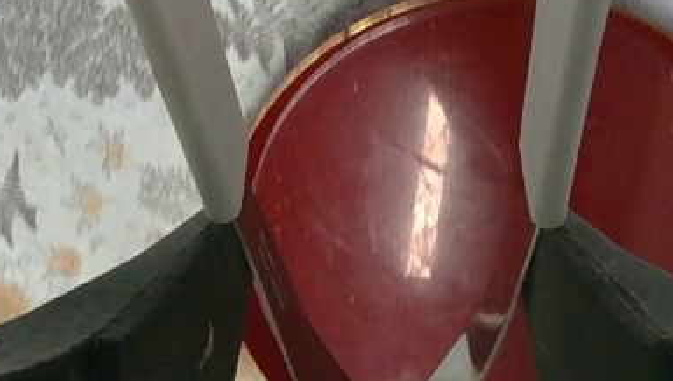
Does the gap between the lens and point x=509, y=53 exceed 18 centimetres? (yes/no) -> yes
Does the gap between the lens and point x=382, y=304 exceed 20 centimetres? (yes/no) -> yes
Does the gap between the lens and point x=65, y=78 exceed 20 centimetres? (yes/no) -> yes
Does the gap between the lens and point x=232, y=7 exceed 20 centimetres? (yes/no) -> yes
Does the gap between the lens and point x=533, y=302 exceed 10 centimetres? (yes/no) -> yes
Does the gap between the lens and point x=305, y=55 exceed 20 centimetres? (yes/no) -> yes
